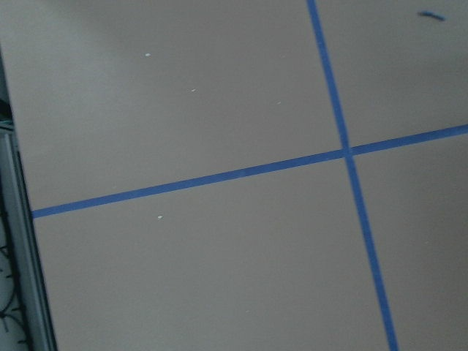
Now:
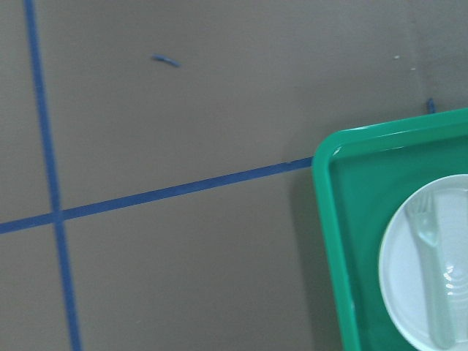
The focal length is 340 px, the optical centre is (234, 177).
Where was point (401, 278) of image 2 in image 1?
out of view
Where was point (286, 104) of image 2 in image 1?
out of view
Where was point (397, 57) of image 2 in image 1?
out of view
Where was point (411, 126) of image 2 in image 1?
out of view
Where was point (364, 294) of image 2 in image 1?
out of view
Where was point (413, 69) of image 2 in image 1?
out of view
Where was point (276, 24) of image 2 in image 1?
out of view
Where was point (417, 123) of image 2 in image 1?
out of view
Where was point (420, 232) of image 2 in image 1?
out of view
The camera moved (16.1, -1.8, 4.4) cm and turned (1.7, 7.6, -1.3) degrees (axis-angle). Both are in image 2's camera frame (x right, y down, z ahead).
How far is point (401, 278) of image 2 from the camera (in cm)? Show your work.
Same point in image 1: out of view, so can't triangulate
Depth by eye ~ 34.9 cm
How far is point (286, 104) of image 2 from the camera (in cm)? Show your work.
Same point in image 1: out of view, so can't triangulate
Depth by eye ~ 37.9 cm
